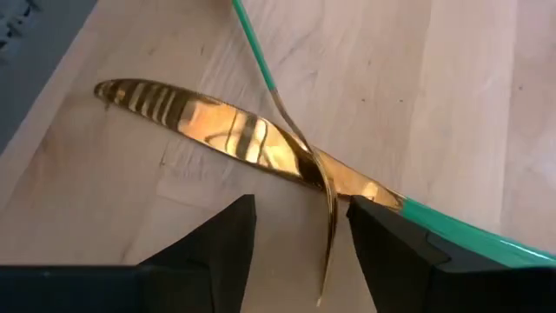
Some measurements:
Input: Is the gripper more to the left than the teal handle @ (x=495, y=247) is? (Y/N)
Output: Y
